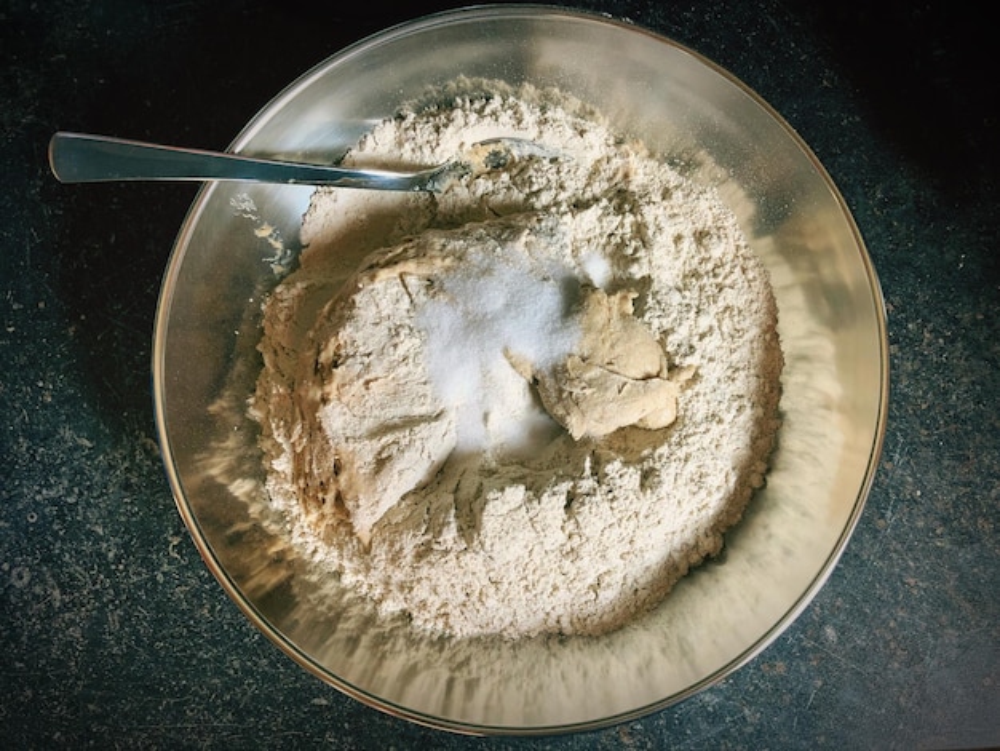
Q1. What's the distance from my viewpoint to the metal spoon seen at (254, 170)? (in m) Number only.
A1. 0.423

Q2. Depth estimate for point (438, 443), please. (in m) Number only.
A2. 0.422

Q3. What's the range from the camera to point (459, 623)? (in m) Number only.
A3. 0.436

